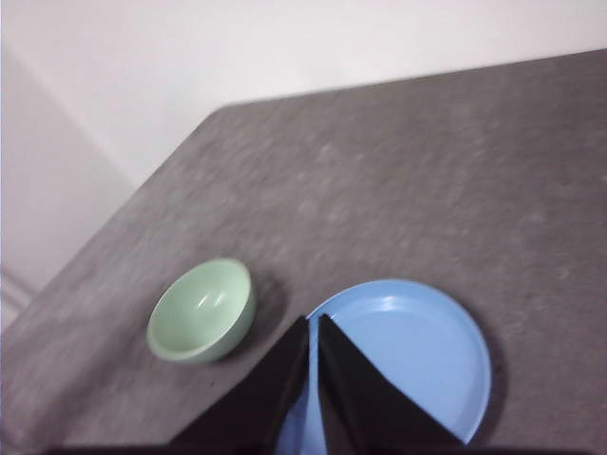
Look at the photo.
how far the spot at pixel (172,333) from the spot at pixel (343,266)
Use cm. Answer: 23.2
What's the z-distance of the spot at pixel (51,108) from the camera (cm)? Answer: 120.0
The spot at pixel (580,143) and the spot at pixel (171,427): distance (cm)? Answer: 57.3
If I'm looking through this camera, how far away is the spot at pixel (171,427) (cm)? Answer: 46.9
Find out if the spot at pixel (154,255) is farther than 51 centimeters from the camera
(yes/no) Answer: yes
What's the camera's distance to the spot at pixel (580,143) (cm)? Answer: 51.0
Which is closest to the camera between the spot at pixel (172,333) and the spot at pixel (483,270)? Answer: spot at pixel (483,270)
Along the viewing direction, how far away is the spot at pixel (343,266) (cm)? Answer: 52.9
